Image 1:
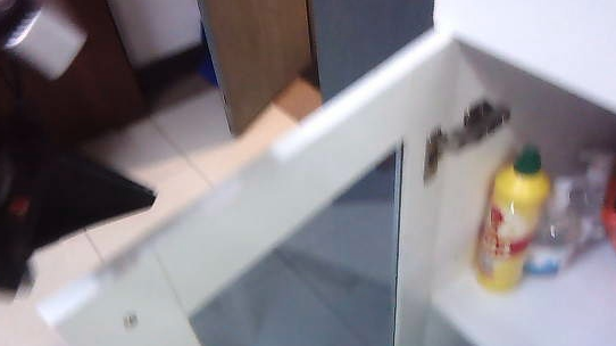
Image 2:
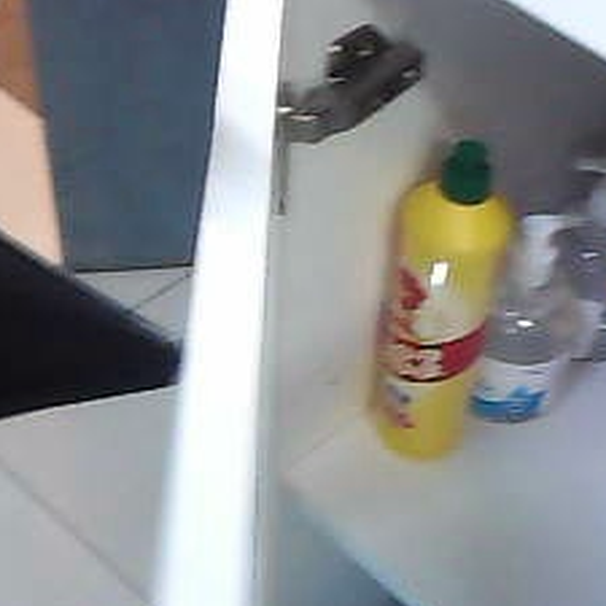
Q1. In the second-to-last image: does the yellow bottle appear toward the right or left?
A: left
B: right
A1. B: right

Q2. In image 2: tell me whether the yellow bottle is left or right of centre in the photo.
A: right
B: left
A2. A: right

